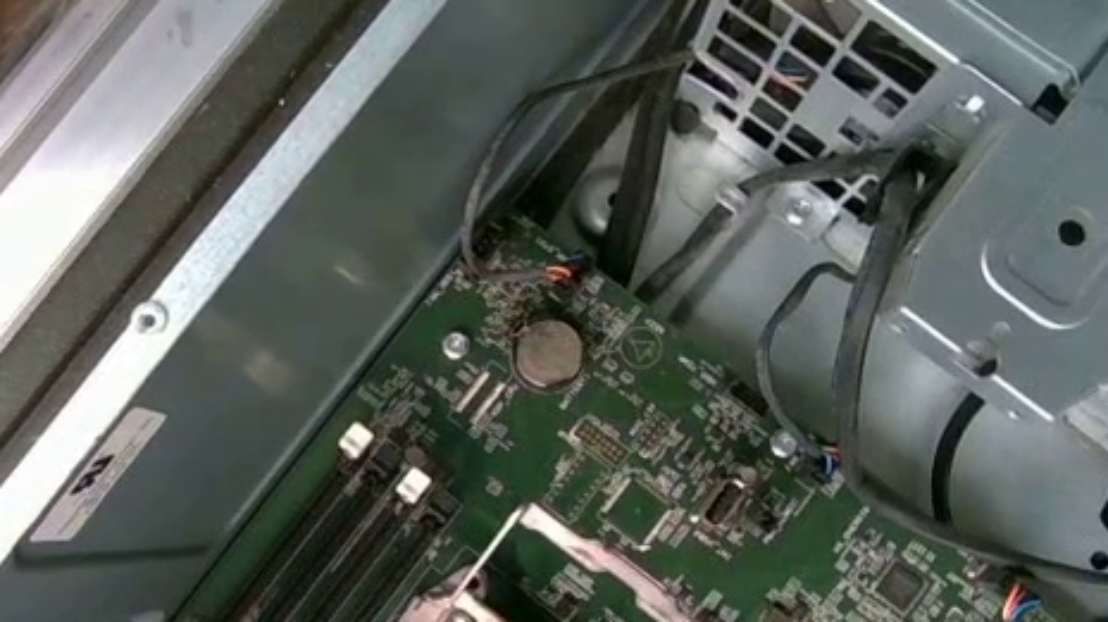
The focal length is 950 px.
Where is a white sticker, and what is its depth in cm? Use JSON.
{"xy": [137, 430], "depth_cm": 17.2}
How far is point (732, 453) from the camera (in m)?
0.28
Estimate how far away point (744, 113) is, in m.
0.28
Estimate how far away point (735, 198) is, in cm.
29.8
